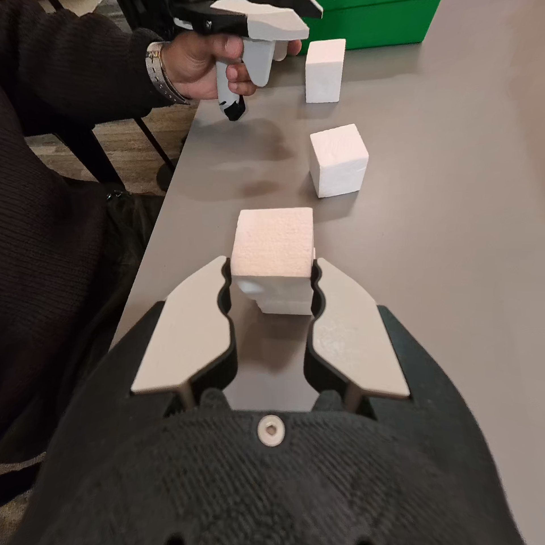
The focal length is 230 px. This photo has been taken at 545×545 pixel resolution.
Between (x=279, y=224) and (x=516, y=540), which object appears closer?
(x=516, y=540)

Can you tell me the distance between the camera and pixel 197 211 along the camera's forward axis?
292 mm

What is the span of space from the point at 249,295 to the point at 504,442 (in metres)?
0.21

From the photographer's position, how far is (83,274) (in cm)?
26.9

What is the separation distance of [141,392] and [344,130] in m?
0.28

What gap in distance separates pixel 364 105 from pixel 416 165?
0.416 ft

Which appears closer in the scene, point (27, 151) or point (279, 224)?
point (279, 224)

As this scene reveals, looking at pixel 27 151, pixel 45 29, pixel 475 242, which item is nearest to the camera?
pixel 475 242

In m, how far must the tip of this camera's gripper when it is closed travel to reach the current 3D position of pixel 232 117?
0.28

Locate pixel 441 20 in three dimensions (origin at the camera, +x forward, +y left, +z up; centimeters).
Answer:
(36.7, -27.1, 40.5)

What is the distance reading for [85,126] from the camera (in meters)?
0.38

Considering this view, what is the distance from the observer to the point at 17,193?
0.781ft

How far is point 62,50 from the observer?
287 millimetres

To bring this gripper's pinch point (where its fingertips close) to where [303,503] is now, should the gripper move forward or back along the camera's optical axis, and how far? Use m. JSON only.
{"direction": "back", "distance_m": 0.105}

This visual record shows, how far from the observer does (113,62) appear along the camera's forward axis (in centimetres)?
28.9

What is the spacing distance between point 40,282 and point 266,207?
261 mm

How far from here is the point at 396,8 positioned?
1.045ft

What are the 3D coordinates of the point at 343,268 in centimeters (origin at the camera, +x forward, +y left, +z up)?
(23.5, -7.3, 0.4)

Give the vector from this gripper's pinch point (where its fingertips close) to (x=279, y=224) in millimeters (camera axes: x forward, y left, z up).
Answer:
(1, -5, 24)

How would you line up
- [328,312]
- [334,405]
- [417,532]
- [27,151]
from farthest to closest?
[27,151] > [328,312] > [334,405] > [417,532]

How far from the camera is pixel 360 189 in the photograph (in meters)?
0.27

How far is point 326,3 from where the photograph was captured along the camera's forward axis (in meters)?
0.32

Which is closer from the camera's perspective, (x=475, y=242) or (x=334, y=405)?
(x=334, y=405)

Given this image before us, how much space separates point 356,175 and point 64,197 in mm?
361

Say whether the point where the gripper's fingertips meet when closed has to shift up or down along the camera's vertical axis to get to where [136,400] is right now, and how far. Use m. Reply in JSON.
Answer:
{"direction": "down", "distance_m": 0.040}

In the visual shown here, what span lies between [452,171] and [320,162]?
0.16 metres

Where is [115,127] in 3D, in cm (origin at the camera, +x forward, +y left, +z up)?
(160.7, 110.4, 101.8)
